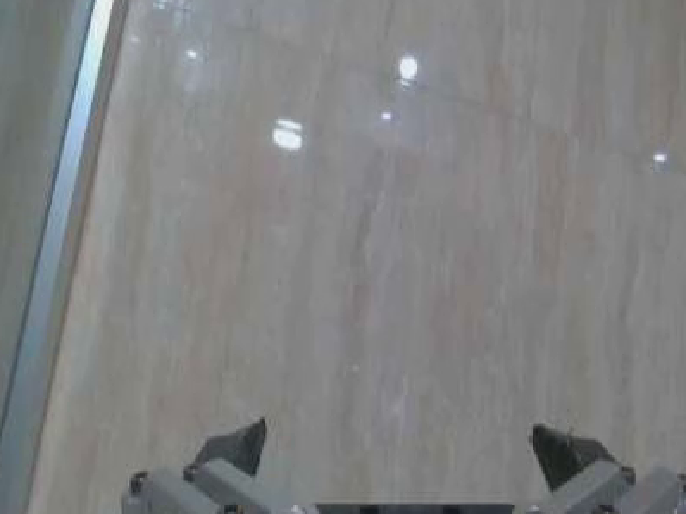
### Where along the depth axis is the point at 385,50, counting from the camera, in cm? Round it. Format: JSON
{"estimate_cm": 81}

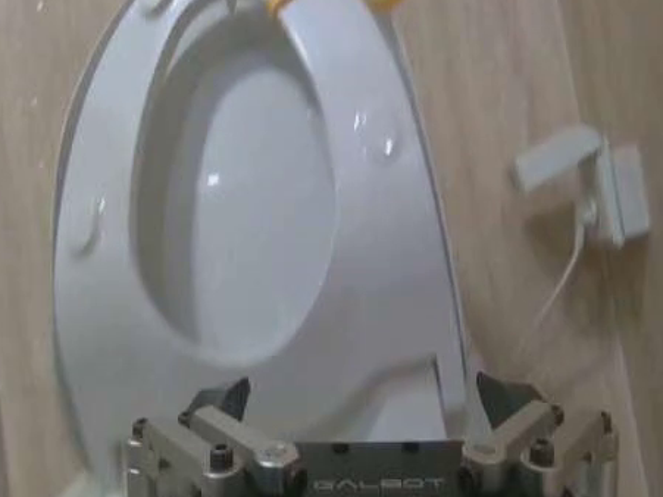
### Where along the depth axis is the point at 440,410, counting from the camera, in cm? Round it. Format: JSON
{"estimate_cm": 44}

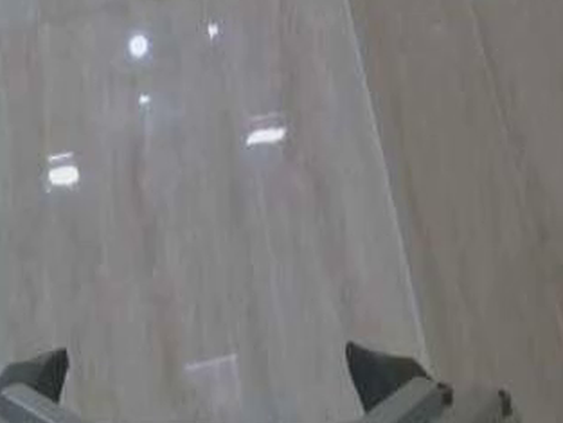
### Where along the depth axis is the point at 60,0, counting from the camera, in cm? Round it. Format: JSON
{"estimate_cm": 74}

